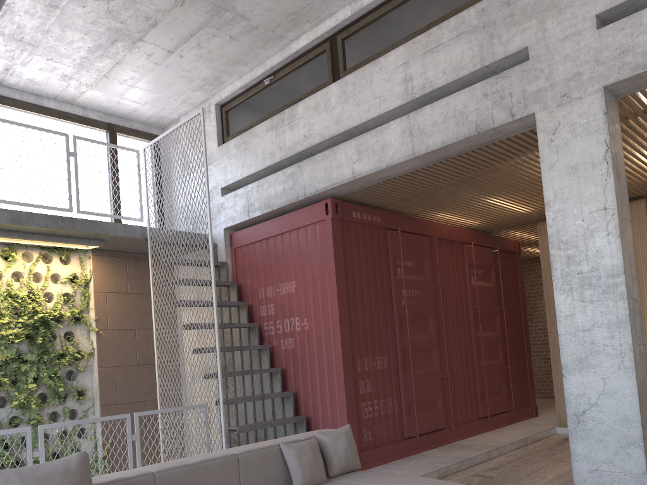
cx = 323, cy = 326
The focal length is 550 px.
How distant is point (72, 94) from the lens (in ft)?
24.0

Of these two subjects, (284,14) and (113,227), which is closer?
(284,14)

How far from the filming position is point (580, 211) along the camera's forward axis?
4.28 m

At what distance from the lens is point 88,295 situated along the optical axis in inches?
292

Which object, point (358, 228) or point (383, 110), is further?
point (358, 228)

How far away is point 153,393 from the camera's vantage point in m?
7.80

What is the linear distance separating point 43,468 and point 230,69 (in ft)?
19.0

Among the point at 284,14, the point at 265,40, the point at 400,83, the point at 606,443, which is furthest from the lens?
the point at 265,40

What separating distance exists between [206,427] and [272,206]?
2767mm

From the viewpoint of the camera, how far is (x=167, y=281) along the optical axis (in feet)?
22.3

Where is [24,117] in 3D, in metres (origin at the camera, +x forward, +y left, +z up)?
(7.13, 3.84, 2.68)

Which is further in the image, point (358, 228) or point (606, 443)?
point (358, 228)

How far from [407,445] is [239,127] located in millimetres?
4701

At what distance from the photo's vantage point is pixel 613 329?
413 cm

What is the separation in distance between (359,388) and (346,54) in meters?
3.71

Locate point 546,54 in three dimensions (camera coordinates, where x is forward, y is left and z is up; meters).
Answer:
(4.44, -1.79, 2.18)

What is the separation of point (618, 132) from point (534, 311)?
8.67 metres

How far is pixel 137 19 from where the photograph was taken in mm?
5865

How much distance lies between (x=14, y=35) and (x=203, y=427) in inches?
185

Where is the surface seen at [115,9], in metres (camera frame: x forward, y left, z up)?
(5.68, 2.13, 3.25)

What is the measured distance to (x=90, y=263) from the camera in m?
7.39

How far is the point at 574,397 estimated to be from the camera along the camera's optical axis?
4326mm

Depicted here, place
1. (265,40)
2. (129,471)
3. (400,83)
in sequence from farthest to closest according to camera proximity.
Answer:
(265,40)
(400,83)
(129,471)
